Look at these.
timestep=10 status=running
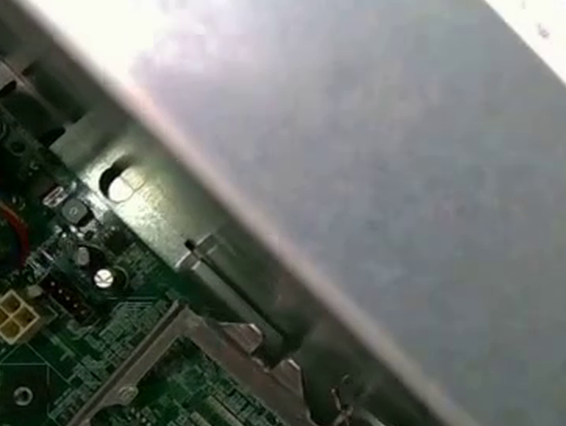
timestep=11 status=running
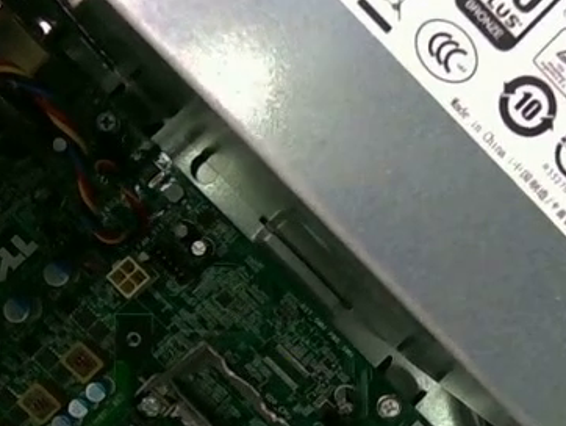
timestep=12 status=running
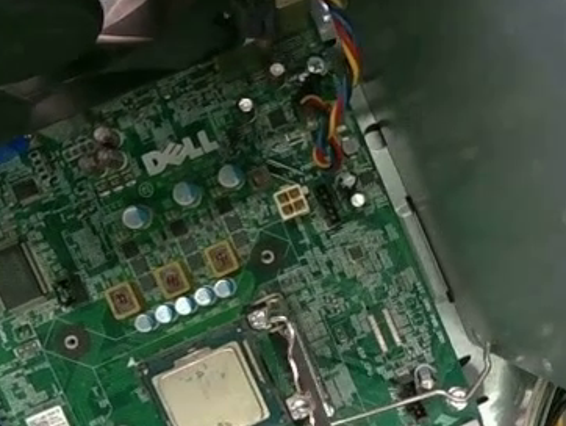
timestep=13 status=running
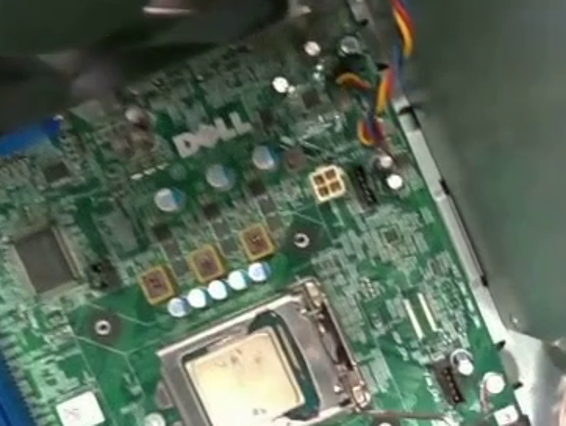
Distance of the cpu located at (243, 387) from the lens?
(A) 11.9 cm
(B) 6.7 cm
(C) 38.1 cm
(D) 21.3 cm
D

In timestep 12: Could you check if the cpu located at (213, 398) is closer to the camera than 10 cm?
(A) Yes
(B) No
B

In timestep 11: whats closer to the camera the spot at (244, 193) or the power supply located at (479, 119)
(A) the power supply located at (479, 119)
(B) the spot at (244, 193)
A

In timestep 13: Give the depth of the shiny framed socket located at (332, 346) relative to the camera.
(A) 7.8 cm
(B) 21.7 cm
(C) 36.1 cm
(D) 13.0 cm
B

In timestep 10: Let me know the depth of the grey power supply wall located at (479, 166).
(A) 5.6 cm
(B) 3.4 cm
B

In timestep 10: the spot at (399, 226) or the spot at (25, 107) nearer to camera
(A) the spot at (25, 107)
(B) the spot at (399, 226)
B

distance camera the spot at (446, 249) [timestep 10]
3.3 cm.

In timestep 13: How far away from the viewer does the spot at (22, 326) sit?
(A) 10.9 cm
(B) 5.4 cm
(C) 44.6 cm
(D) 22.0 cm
D

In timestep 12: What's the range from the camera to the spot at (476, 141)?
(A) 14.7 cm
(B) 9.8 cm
A

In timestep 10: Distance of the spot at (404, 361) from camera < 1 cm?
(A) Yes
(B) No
B

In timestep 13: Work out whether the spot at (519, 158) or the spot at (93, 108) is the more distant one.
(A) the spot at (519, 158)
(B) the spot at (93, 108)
B

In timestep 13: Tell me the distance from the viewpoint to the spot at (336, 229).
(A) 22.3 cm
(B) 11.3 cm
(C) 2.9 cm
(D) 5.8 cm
A

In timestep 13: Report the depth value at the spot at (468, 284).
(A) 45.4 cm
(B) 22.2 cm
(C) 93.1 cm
B

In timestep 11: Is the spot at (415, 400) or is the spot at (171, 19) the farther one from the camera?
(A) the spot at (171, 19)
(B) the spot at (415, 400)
B

